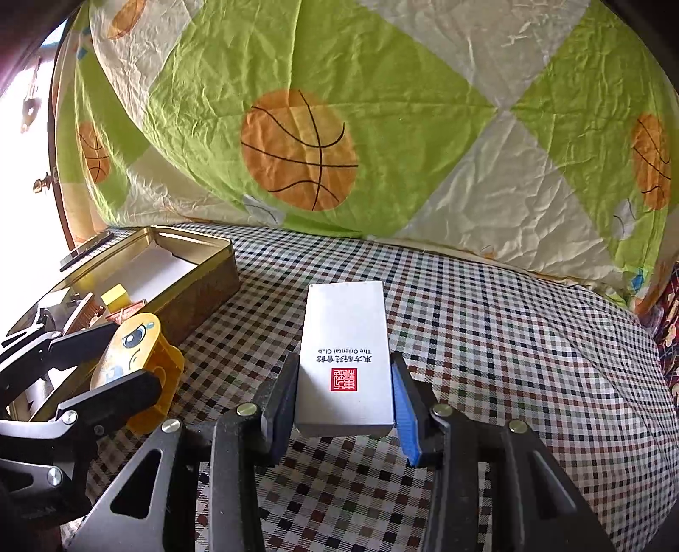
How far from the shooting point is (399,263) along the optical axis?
313 mm

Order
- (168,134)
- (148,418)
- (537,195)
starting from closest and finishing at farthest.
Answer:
(148,418)
(537,195)
(168,134)

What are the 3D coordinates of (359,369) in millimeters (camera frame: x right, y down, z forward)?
(7, 32, 106)

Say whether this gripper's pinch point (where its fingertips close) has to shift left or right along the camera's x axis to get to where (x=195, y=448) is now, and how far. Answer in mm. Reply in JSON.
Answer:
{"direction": "left", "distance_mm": 48}

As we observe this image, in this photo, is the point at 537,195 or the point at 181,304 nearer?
the point at 181,304

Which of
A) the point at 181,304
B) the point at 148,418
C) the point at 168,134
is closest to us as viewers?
the point at 148,418

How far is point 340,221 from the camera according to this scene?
0.329 m

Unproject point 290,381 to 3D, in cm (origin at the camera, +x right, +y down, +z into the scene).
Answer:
(-2.0, 3.5, 9.6)

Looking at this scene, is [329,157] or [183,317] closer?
[183,317]

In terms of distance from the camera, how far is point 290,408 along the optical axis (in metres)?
0.091

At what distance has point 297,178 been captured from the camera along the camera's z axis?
11.70 inches

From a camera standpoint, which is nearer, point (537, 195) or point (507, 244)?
point (537, 195)

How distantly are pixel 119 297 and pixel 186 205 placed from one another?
249mm

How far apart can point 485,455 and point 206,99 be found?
1.408 feet

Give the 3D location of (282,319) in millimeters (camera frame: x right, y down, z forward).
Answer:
(-54, 25, 229)

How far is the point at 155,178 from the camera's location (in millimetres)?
351

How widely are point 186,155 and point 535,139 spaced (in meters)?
0.476

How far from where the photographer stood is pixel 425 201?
0.284 m

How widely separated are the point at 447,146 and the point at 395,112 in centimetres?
6.8

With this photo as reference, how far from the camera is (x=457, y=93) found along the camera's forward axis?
201mm

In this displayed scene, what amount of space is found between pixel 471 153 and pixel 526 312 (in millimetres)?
188

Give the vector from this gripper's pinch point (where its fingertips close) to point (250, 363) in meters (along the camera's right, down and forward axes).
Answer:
(-0.072, 0.018, 0.058)

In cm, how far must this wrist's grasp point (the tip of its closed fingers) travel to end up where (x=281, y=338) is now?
9.7

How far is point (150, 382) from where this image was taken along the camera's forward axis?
8.5 centimetres

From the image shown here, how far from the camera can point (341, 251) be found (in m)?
0.334

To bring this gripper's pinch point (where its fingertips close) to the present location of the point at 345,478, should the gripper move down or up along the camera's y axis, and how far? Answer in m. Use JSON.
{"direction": "down", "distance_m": 0.069}

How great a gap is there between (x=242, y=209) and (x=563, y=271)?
0.490 metres
